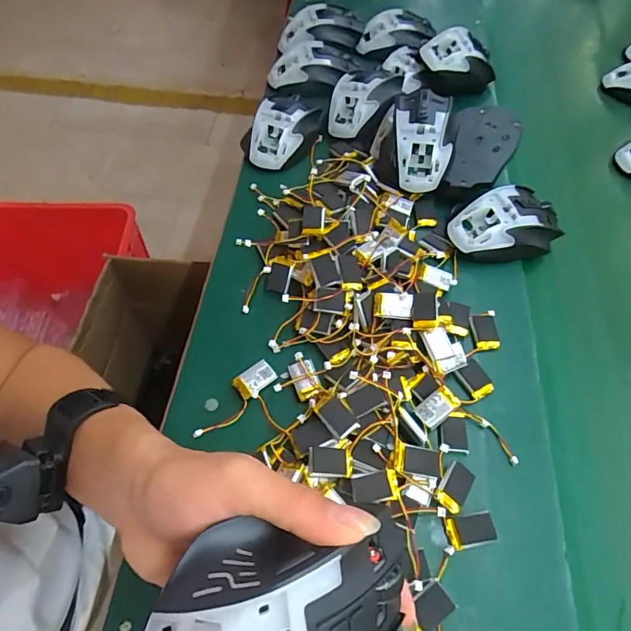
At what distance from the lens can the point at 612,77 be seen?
0.615 meters

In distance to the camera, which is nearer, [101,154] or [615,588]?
[615,588]

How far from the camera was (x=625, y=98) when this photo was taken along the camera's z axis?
24.46 inches

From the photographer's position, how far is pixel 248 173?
0.501 meters

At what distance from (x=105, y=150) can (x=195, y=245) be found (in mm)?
582

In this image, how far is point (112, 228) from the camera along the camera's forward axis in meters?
1.035

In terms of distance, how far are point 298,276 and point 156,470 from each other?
0.234 metres

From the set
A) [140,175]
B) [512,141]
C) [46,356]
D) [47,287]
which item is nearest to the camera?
[46,356]

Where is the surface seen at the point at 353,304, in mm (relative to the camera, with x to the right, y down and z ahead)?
(32, -10, 381)

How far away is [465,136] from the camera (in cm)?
47.5

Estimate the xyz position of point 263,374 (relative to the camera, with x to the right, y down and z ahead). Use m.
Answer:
(-0.042, 0.048, 0.362)

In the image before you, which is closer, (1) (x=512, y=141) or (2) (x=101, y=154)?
(1) (x=512, y=141)

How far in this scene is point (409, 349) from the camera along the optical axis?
0.360 m

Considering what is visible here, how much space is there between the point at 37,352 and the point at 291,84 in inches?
17.15

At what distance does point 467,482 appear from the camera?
324mm

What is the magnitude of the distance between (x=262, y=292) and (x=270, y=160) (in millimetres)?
168

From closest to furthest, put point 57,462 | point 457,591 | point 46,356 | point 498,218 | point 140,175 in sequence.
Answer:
point 57,462 < point 457,591 < point 46,356 < point 498,218 < point 140,175

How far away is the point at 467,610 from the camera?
290 mm

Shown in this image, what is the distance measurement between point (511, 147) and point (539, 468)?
0.324m

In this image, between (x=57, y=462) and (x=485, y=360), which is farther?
(x=485, y=360)

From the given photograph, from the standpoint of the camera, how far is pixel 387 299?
0.373 metres

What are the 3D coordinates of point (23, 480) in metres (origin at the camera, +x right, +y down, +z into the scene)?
(-0.156, 0.088, 0.239)

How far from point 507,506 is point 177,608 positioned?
0.242 meters
